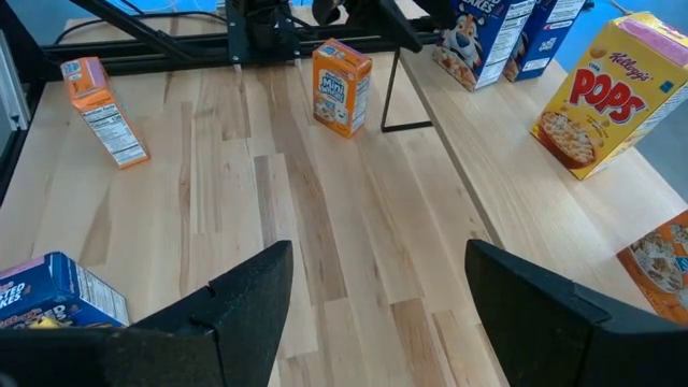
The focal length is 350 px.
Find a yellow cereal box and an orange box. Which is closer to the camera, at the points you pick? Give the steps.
Yellow cereal box: at (625, 86), depth ~ 27.1 cm
Orange box: at (91, 95), depth ~ 39.1 cm
Comparison: 27.1 < 39.1
Answer: yellow cereal box
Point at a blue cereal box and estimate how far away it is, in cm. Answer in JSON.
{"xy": [541, 44], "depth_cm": 37.0}
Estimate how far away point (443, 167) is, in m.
0.52
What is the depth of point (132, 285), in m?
0.39
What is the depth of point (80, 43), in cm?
60.5
